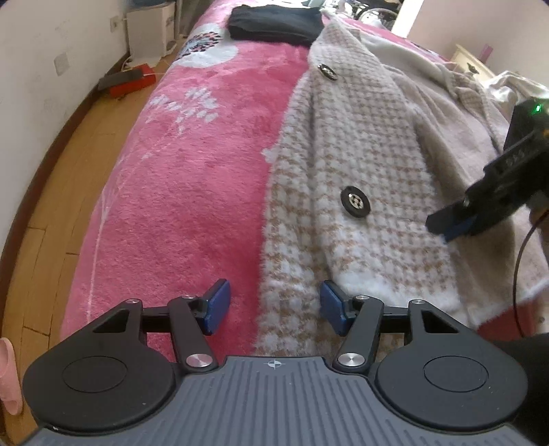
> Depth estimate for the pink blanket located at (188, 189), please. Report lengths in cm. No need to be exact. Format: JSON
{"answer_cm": 20}
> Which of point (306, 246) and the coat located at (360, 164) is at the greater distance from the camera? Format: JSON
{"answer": "coat located at (360, 164)"}
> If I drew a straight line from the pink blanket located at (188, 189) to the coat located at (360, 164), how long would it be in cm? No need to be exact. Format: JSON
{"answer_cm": 14}
